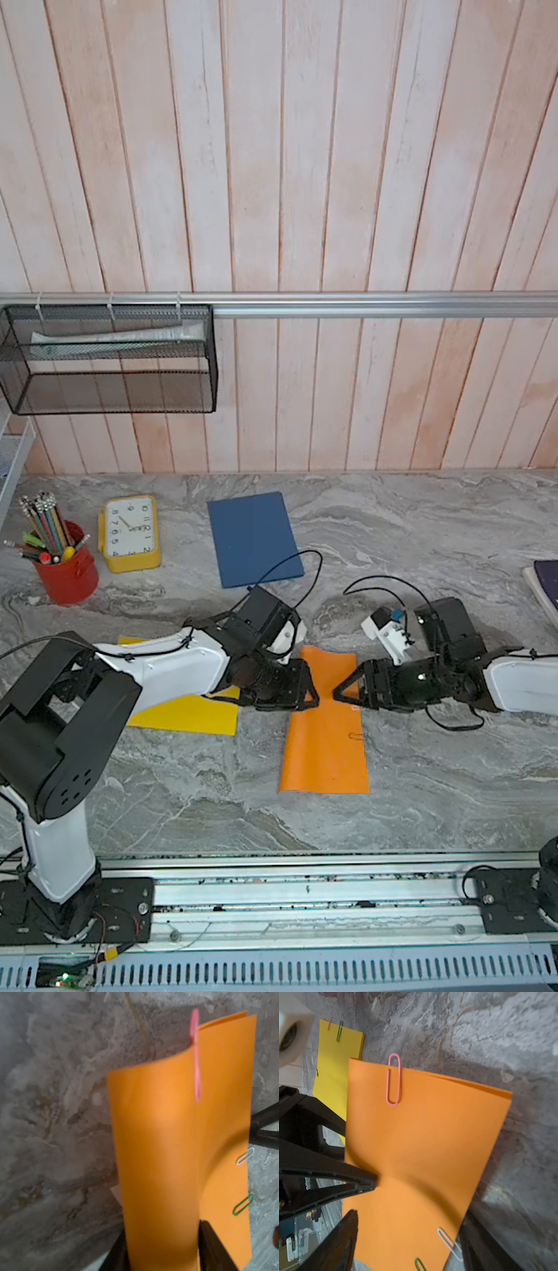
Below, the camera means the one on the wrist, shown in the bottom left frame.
Which has the lower depth value, point 241,1002 or point 12,1178?
Point 12,1178.

Which is the more distant of point 43,1147 and point 251,1062?
Point 251,1062.

Point 224,1203 and point 73,1006: which of them is farther from the lens?
Point 224,1203.

Estimate how far point 72,1034 lies from point 73,1006 in the physical scene. No need to be exact. Say it as you would aloud.
Nine millimetres.

